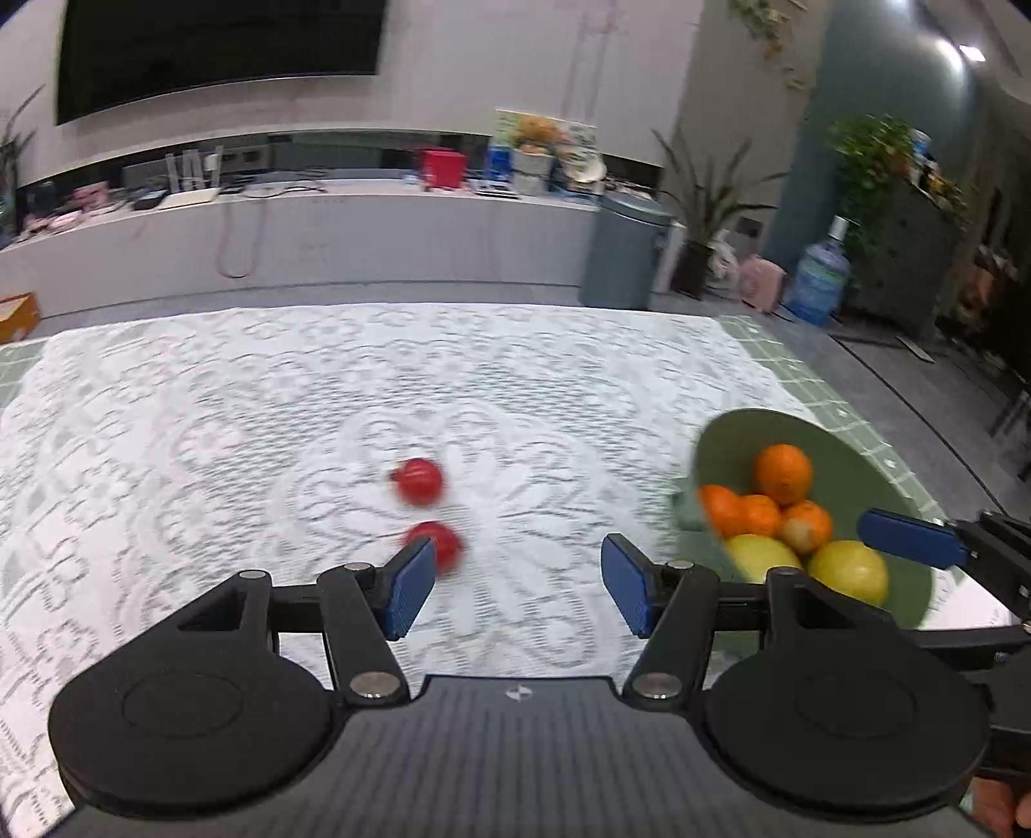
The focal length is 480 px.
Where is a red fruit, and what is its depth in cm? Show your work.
Location: (420, 481)
Edge pixels: (407, 460), (432, 503)
Span in pixels = sqrt((432 - 407)**2 + (503 - 460)**2) = 50 px
Real span ~ 3.1 cm
Depth = focal length * real span / span in pixels = 480 * 3.1 / 50 = 29.8 cm
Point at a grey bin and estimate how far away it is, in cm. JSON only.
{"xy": [631, 228], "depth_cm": 140.2}
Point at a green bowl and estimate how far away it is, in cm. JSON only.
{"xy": [850, 484], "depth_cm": 30.8}
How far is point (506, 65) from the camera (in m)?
1.338
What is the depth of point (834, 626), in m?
0.068
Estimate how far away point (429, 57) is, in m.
1.244
